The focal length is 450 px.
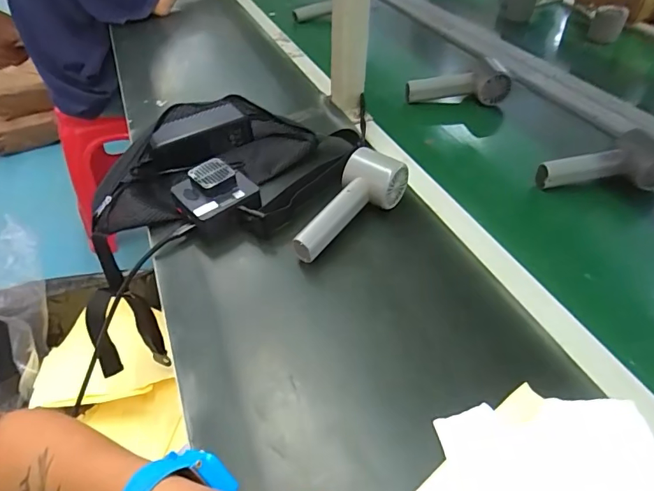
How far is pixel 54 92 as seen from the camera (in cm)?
114.3

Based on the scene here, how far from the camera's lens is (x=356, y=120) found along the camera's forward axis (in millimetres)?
665

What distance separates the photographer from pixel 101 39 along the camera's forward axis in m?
1.06

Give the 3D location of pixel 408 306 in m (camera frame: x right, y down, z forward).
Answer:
(0.075, 0.056, 0.409)

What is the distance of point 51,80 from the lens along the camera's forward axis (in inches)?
44.32

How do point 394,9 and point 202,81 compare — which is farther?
point 394,9

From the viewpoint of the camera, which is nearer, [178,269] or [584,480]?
[584,480]

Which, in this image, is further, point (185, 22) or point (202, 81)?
point (185, 22)

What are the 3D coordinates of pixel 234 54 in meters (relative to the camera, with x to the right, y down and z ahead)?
(-0.178, -0.369, 0.861)

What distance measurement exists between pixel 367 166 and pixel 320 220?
89 mm

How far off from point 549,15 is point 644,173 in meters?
0.71

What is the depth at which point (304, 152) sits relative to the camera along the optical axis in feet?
1.88

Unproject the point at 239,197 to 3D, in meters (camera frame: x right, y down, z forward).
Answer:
(-0.098, -0.054, 0.495)

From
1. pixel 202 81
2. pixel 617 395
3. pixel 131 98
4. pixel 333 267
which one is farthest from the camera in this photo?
pixel 202 81

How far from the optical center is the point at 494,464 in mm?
309

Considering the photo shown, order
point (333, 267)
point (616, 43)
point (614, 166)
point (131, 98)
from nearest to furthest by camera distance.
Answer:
point (333, 267) → point (614, 166) → point (131, 98) → point (616, 43)

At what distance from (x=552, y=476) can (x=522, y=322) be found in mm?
125

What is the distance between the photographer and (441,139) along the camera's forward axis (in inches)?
24.98

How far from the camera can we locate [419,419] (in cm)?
33.6

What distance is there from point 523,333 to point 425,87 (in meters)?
0.44

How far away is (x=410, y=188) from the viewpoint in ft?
1.72

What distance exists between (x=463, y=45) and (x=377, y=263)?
2.155 ft

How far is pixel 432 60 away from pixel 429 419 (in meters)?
0.80
